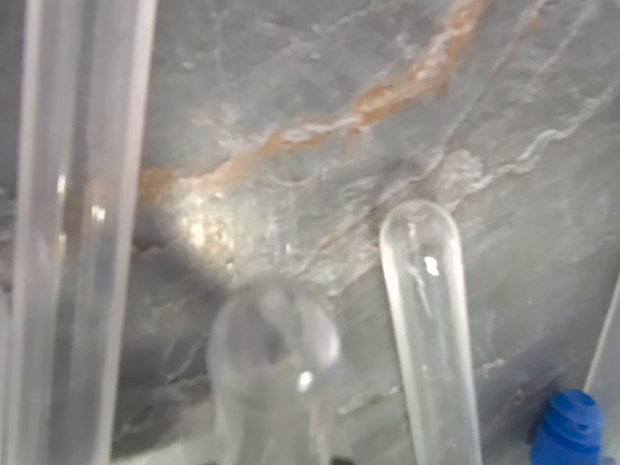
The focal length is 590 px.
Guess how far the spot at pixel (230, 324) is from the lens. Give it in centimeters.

10.0 centimeters

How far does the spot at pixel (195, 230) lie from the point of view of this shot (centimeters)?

8.9 centimeters

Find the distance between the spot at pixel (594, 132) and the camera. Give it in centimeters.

12.9 centimeters

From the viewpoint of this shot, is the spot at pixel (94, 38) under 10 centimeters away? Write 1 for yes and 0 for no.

1

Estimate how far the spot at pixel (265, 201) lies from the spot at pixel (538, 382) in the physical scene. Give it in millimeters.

103 millimeters

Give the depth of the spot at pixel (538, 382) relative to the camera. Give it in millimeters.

162 millimeters

